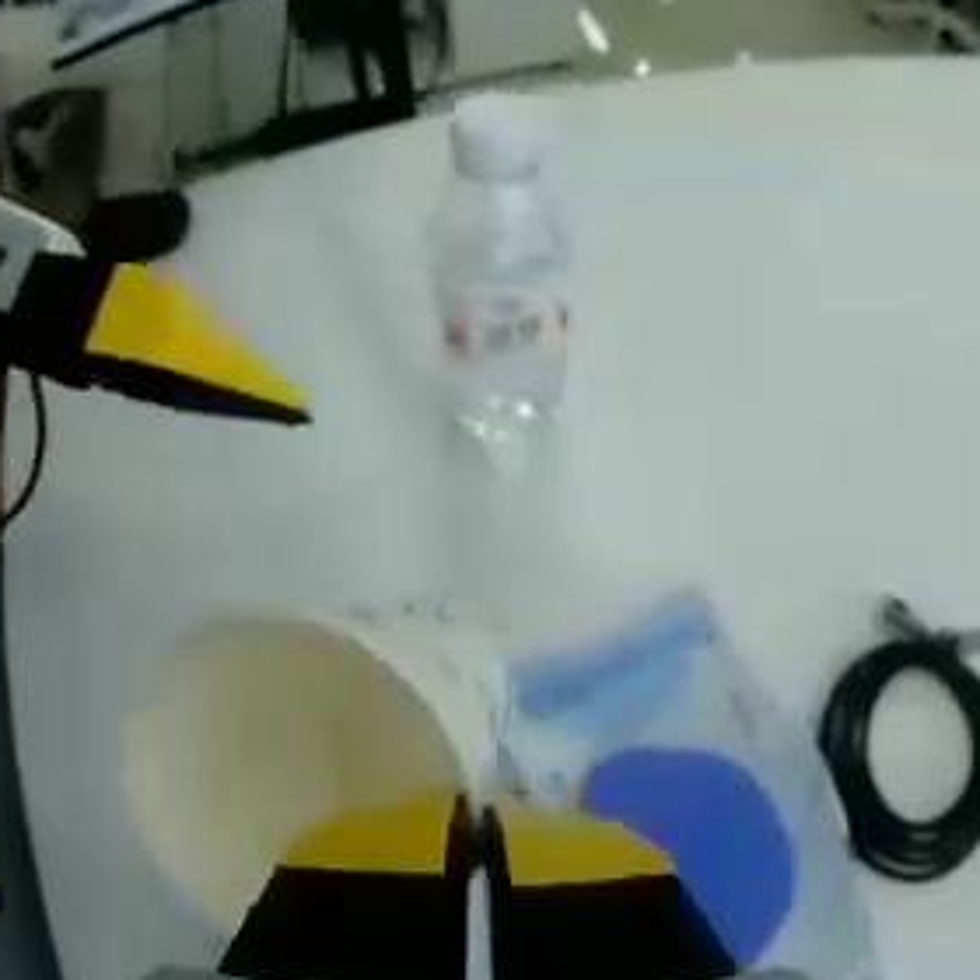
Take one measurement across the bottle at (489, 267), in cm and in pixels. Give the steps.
Physical size ≈ 5.5 cm
Edge pixels: (432, 267), (568, 267)
Apparent size = 568 − 432 = 136 px
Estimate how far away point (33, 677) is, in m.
0.32
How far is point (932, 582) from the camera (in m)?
0.32
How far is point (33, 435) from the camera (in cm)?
40.2
